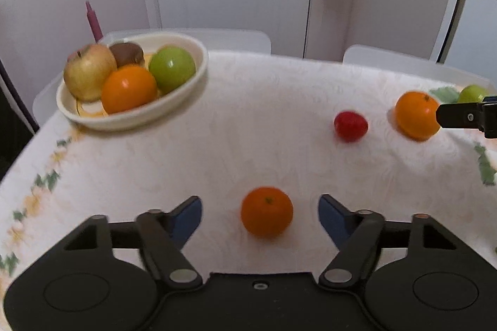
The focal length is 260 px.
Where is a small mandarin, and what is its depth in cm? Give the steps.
Position in the image: (266, 211)
Opposite edges: (240, 210), (293, 215)
Apparent size = sqrt((293 - 240)^2 + (215 - 210)^2) = 53 px
Actual size ≈ 3.6 cm
Distance = focal length * actual size / apparent size = 260 * 3.6 / 53 = 17.7 cm
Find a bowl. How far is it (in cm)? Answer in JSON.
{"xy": [194, 80], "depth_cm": 26.5}
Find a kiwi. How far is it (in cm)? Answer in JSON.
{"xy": [127, 54], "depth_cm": 30.9}
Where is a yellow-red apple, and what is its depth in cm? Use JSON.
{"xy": [89, 71], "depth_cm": 24.6}
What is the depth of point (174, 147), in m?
0.244
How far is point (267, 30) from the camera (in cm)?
120.7
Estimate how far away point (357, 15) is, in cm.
94.3
